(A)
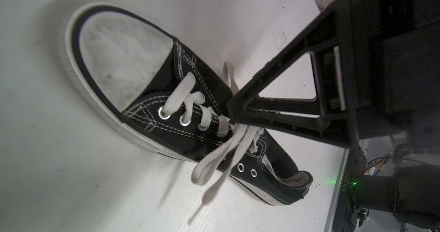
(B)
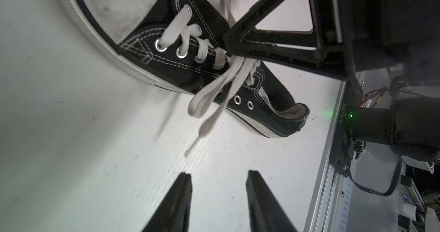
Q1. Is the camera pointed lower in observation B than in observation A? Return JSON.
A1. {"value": "yes"}

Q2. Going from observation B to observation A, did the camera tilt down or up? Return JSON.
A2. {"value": "up"}

